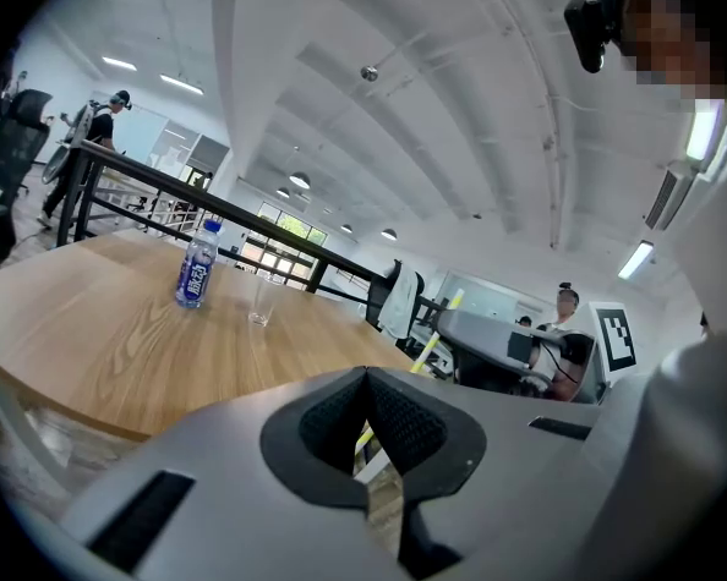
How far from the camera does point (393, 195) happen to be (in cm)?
523.2

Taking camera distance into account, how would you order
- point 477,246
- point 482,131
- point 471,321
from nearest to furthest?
point 471,321 < point 482,131 < point 477,246

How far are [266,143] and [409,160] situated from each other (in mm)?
4239

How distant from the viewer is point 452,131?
7.833ft

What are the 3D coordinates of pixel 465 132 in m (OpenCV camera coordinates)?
(1.589, -2.432, 2.081)

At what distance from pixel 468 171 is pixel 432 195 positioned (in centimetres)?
139.5

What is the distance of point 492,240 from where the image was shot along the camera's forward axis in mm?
4534

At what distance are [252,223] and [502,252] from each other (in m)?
5.78

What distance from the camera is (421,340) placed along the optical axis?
1.52 meters

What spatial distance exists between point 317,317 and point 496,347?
0.70 m

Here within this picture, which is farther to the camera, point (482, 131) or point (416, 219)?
point (416, 219)

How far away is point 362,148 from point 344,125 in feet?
2.42

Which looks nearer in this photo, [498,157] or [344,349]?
[344,349]

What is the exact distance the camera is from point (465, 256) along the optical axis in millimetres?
5169

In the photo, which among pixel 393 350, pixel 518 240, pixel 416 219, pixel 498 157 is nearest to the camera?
pixel 393 350

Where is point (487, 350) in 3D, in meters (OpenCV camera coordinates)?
(0.101, 0.050, 0.131)

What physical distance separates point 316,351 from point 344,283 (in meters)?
6.36

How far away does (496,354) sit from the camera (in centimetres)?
12.7

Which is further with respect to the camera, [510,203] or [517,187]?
[510,203]

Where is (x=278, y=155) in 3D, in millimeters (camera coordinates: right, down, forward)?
(-2728, -4278, 4759)

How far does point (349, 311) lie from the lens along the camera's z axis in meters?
1.09

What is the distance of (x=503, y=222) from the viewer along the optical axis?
153.24 inches

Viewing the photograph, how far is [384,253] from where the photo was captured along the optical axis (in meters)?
6.87
